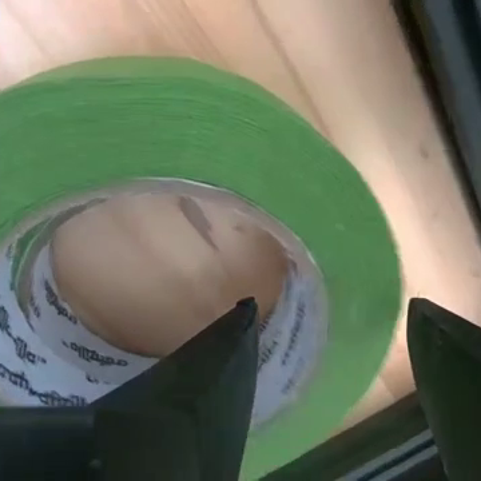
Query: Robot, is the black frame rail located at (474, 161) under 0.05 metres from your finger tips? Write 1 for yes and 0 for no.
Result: 0
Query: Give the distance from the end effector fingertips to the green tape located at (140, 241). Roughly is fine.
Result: 3 inches.
